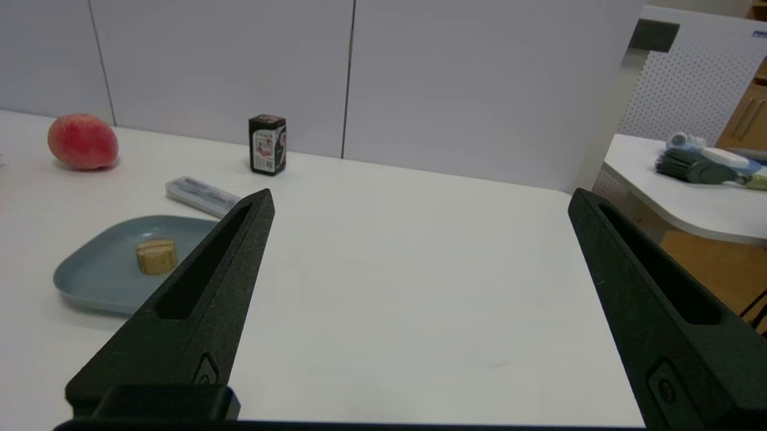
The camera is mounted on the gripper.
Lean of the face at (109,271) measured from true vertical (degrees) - 83 degrees
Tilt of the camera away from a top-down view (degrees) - 62 degrees
